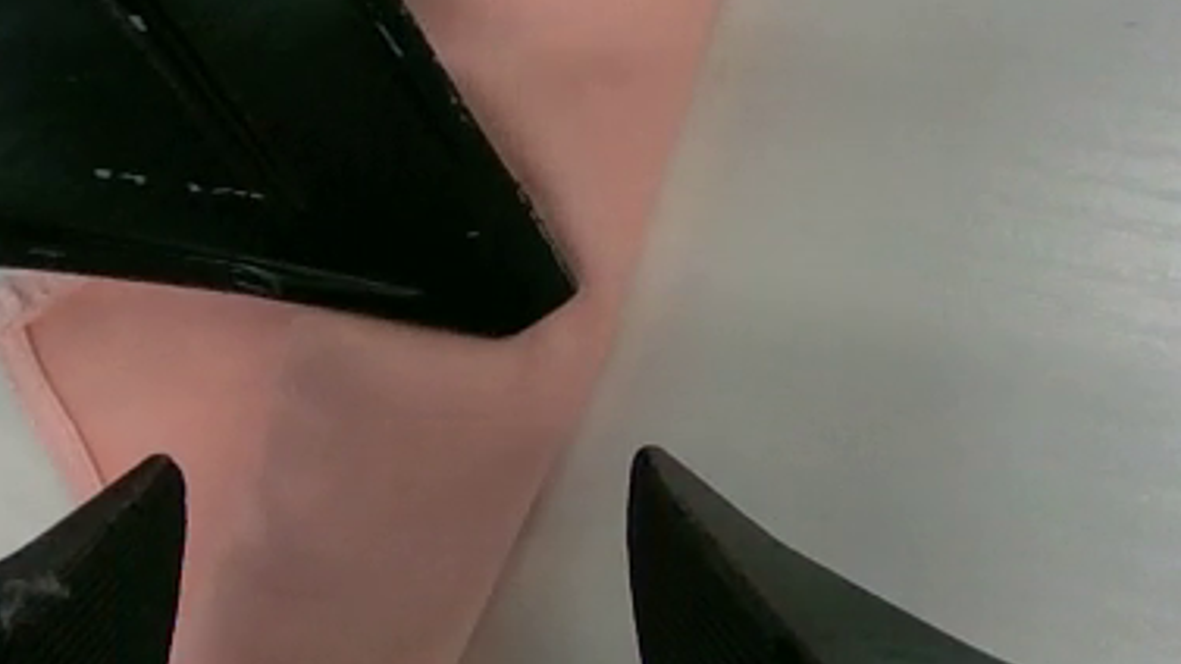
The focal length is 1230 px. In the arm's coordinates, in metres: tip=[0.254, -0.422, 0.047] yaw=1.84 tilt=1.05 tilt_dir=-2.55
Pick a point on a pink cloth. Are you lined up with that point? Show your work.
Pink cloth: pixel (368, 461)
Going straight down, the gripper lands at: (475, 473)
Gap right in the picture ~ -0.014 m
Gap up in the picture ~ 0.002 m
Picture right, in the arm's axes = (cos(yaw), sin(yaw)) = (cos(1.84), sin(1.84)) = (-0.266, 0.964)
Picture up, in the arm's axes = (-sin(yaw), cos(yaw)) = (-0.964, -0.266)
Move = gap right * picture right + gap up * picture up = -0.014 * (-0.266, 0.964) + 0.002 * (-0.964, -0.266) = (0.002, -0.014) m
New position = tip + move = (0.254, -0.422) + (0.002, -0.014) = (0.256, -0.436) m
Length of the move = sqrt(0.002**2 + (-0.014)**2) = 0.014 m
Lined up (within 0.02 m)? 0.014 < 0.02, so yes
